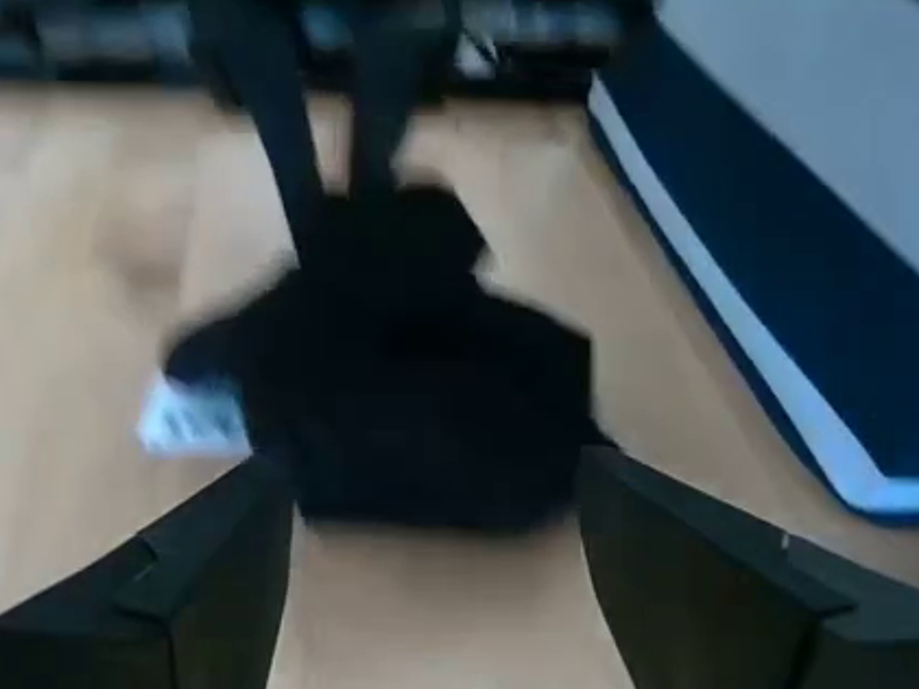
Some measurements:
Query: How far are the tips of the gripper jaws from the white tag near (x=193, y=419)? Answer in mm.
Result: 176 mm
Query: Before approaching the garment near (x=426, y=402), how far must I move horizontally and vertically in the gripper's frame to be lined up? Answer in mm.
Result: right by 6 mm and down by 24 mm
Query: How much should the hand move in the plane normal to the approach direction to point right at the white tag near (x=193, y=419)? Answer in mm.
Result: left by 76 mm and down by 57 mm
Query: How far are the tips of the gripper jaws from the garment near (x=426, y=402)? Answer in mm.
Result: 93 mm
